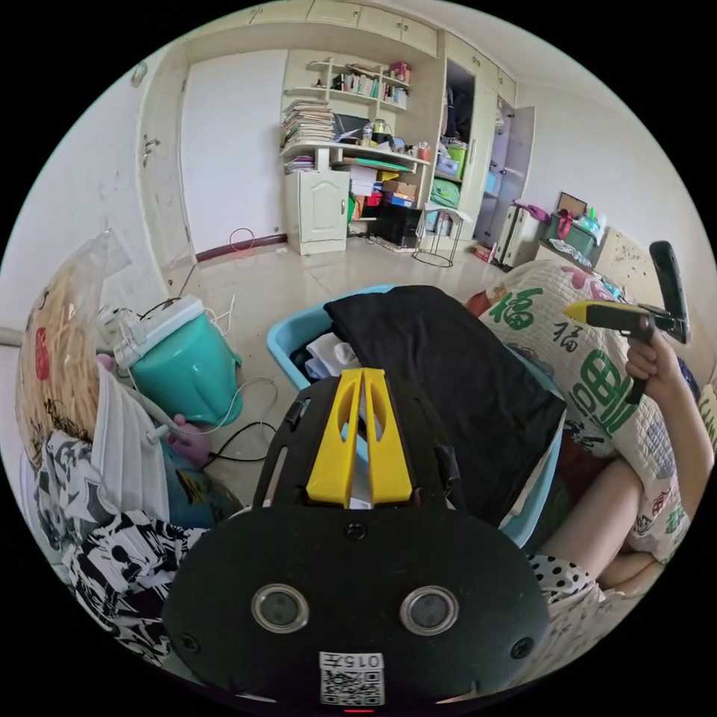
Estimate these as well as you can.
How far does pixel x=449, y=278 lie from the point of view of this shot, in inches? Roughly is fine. 86in
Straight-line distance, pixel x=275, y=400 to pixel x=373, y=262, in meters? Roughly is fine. 1.95m
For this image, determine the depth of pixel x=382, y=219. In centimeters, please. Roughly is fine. 260cm
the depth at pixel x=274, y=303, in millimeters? 1496mm
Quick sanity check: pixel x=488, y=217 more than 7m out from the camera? no
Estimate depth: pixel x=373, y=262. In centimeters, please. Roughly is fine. 222cm
